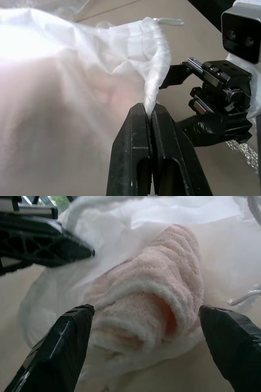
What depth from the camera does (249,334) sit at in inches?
2.40

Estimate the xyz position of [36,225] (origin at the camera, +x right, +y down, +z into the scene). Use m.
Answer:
(-0.060, -0.045, 0.104)

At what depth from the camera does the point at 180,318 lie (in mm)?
85

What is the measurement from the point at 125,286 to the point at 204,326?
49mm

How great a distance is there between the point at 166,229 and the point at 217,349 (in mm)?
90

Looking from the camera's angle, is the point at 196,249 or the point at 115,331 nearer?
the point at 115,331

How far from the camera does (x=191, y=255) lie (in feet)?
0.37

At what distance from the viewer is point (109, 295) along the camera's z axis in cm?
9.2

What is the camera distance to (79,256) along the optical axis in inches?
4.72

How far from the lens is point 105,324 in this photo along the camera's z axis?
9.0 cm

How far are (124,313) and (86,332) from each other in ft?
0.07

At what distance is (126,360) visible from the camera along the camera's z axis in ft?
0.33

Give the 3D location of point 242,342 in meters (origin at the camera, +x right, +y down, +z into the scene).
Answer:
(0.045, 0.019, 0.063)

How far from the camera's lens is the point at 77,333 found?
7.2 cm

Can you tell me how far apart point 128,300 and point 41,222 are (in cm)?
7.8

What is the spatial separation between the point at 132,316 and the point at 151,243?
59mm

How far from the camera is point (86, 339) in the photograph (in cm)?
8.3

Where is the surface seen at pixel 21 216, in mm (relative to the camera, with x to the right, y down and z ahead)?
(-69, -50, 103)

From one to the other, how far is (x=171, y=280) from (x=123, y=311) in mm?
31

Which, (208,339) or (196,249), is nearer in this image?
(208,339)
